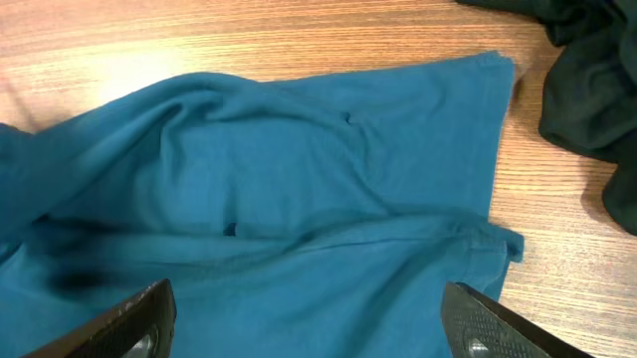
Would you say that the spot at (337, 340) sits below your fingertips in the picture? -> Yes
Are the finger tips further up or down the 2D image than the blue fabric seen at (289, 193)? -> Down
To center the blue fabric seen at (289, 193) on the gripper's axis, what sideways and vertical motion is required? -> Left 1.0 inches and down 2.4 inches
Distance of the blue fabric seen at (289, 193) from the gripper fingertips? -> About 7.7 inches
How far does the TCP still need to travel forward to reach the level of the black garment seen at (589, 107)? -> About 6.2 inches
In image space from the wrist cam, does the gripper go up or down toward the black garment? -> Up
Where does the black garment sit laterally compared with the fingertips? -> Right 7.7 inches
